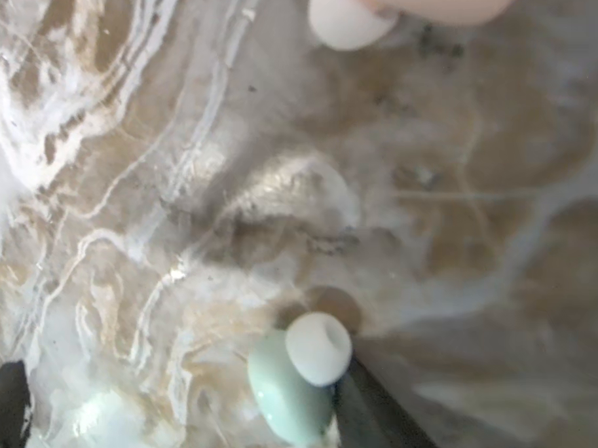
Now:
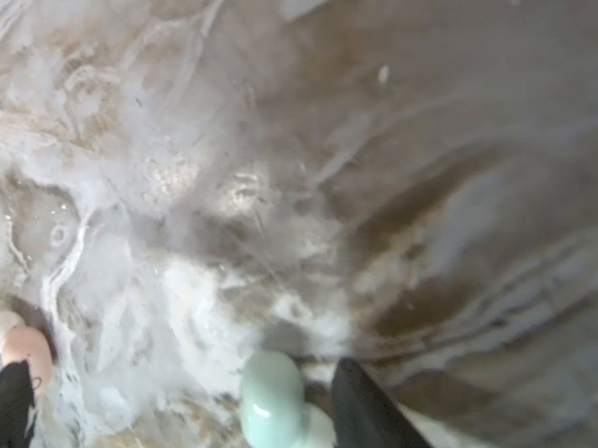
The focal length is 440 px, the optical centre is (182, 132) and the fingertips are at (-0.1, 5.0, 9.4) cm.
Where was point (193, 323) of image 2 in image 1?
[5, 124]
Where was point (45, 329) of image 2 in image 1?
out of view
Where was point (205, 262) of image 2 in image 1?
out of view
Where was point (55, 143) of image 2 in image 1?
out of view
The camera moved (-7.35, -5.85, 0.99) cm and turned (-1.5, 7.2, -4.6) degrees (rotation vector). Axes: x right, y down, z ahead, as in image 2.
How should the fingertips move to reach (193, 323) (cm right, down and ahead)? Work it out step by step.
Match in image 1: (5, 124)
Lens distortion: small
Without the rotation = (5, 124) rotated by (1.5, -7.2, 4.6) degrees = (-61, 94)
Disparity in x = -61 - 193 = -254 px
Pixels from centre = -61 - 182 = -243 px
Depth = (focal length * move right - pixels from centre * move ahead) / disparity = (440 * (-7.35) - (-243) * 0.99) / (-254) = (-3234 - (-240.57)) / (-254) = -2993.43 / (-254) = 11.8 cm
Right of the camera ≈ 0.3 cm
Down from the camera ≈ 4.8 cm
From the fingertips = (right, down, depth) - fingertips = (0.3, 4.8, 11.8) - (-0.1, 5.0, 9.4) = (0.4, -0.2, 2.4) cm
Would the fingertips close on that exact spot? no
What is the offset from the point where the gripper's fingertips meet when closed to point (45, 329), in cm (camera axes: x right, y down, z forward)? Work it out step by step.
Match in image 1: out of view, so can't triangulate
Depth by eye ≈ 15.1 cm
Right of the camera ≈ -4.7 cm
Down from the camera ≈ 6.3 cm
From the fingertips = (right, down, depth) - fingertips = (-4.7, 6.3, 15.1) - (-0.1, 5.0, 9.4) = (-4.6, 1.3, 5.7) cm
Would the fingertips close on that exact spot? no
